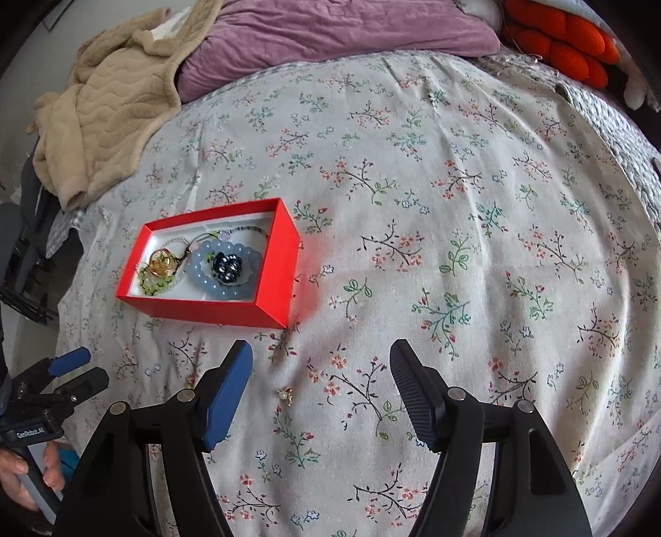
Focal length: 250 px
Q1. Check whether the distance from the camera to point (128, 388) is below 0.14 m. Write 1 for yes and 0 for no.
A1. 0

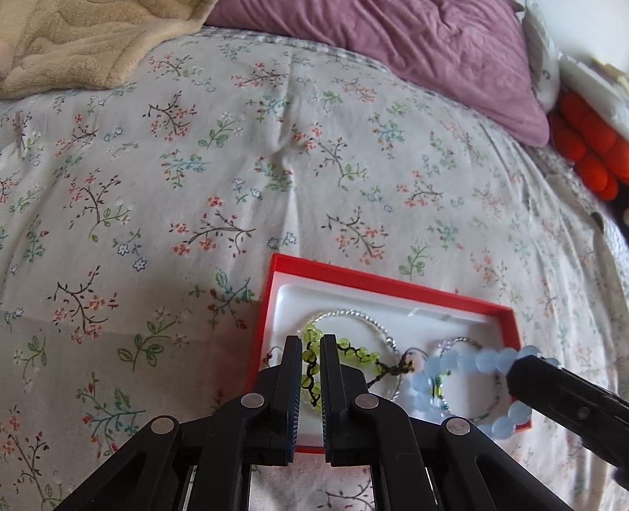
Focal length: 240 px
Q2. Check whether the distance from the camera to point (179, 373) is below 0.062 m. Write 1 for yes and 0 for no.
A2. 0

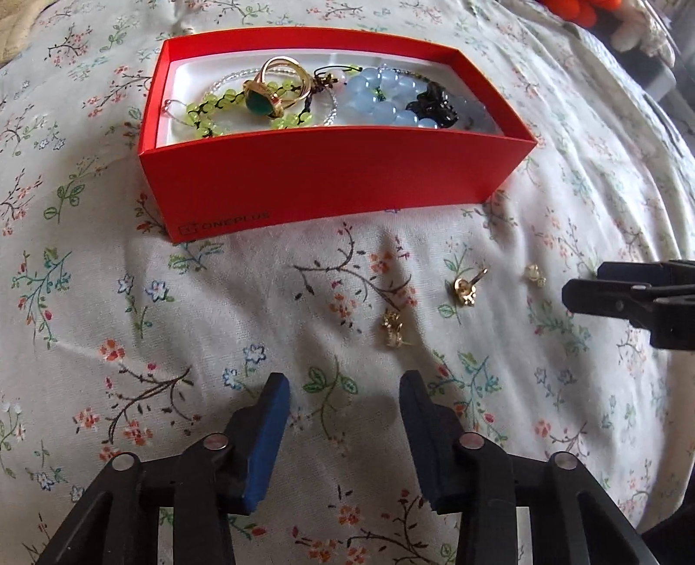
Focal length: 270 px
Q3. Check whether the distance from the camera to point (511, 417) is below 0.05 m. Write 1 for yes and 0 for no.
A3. 0

